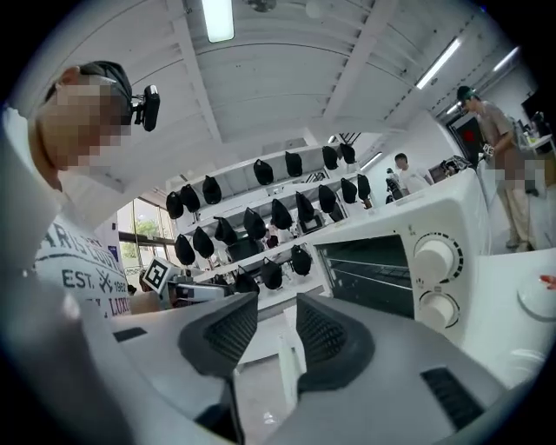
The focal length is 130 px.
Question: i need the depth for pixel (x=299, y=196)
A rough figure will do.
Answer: 108 cm

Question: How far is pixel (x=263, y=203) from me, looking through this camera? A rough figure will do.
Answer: 108 cm

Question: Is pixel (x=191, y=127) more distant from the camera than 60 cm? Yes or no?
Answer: Yes

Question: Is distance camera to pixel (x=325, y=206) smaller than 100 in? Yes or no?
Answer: Yes

